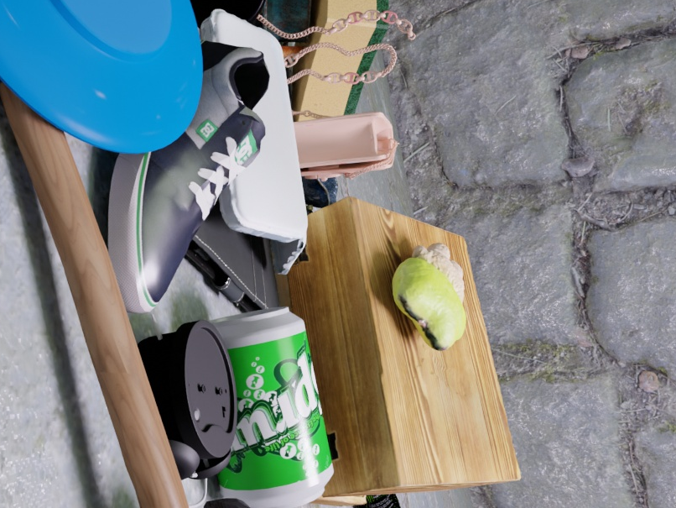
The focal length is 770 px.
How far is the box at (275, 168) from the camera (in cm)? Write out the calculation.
Edge pixels: (244, 19), (279, 274)
Actual size ≈ 23.4 cm
Size in the image = √((279 - 244)² + (274 - 19)²) = 257 px
Depth = focal length · actual size / size in the image = 770 · 23.4 / 257 = 70.1 cm
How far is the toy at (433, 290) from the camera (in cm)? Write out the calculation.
Edge pixels: (436, 243), (437, 350)
Actual size ≈ 10.5 cm
Size in the image = √((437 - 436)² + (350 - 243)²) = 107 px
Depth = focal length · actual size / size in the image = 770 · 10.5 / 107 = 75.6 cm
